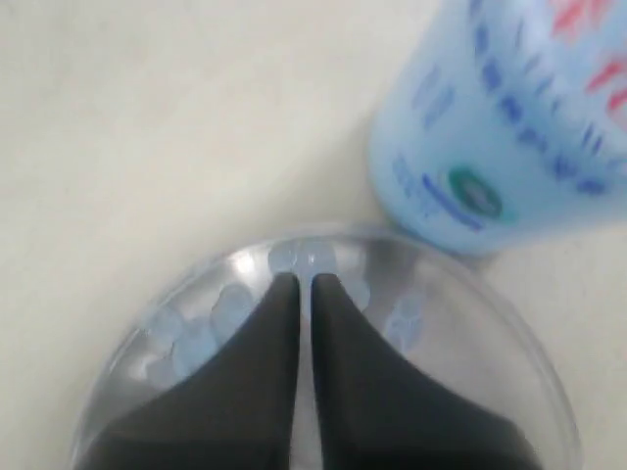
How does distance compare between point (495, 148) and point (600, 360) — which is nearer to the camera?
point (495, 148)

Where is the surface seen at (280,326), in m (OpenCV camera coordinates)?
(-0.006, 0.022, 0.093)

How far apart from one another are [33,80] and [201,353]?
150mm

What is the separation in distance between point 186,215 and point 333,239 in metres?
0.07

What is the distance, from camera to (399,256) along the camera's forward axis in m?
0.22

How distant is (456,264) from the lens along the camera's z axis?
220mm

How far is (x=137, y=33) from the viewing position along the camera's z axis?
0.24 m

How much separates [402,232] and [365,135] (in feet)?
0.17

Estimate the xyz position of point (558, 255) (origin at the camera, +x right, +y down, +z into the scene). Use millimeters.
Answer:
(118, 20, 232)

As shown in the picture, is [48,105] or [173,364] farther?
[48,105]

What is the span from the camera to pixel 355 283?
0.21m

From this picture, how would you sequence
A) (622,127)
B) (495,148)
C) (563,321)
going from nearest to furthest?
(622,127) → (495,148) → (563,321)

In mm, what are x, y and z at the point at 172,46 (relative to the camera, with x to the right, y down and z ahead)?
(-68, -82, 239)

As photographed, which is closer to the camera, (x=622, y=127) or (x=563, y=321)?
(x=622, y=127)

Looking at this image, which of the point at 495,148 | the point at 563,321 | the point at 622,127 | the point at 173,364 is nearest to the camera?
the point at 622,127

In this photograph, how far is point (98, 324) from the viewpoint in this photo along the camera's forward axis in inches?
8.21

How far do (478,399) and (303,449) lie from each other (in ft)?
0.26

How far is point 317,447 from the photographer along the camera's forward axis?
20.0 centimetres

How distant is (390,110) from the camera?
0.19 metres

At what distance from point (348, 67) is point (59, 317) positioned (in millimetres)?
177

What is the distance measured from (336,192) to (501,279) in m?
0.09

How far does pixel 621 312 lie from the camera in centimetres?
22.9

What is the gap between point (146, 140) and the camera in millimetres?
228
